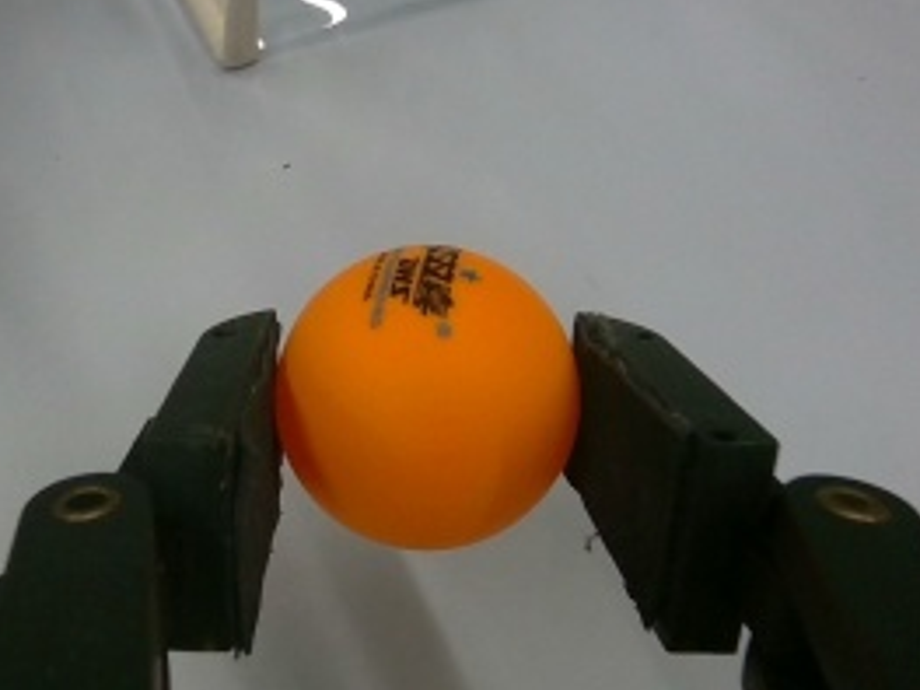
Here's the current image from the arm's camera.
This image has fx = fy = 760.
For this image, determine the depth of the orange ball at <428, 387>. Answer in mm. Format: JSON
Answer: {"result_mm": 72}
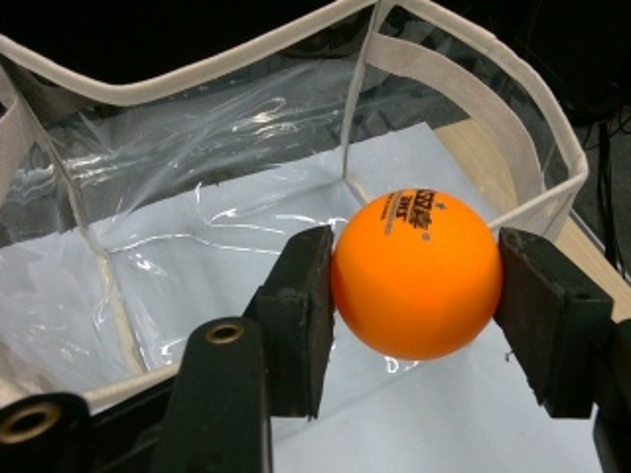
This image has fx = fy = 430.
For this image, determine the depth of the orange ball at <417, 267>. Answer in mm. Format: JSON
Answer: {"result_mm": 72}
